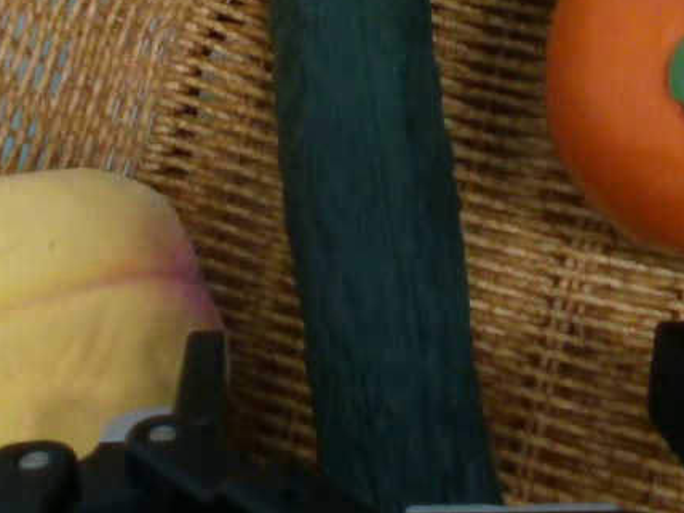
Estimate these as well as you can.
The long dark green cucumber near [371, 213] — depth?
About 217 mm
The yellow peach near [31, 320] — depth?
About 189 mm
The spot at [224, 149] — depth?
About 263 mm
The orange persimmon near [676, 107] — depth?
About 178 mm
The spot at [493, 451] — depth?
About 237 mm
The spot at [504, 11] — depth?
About 254 mm
